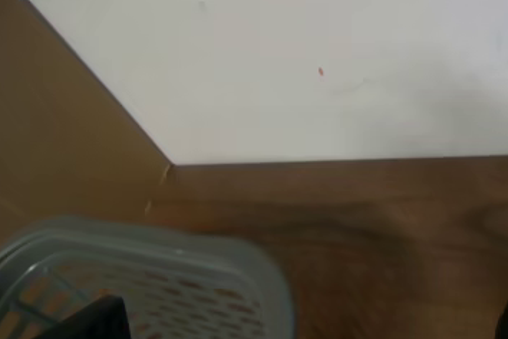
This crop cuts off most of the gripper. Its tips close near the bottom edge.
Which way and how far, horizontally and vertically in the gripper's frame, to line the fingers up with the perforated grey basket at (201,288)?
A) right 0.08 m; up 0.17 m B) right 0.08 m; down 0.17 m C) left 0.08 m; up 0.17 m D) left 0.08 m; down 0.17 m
D

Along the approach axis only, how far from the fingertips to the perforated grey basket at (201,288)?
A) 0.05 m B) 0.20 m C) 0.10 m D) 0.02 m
B

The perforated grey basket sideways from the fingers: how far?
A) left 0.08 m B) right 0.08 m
A

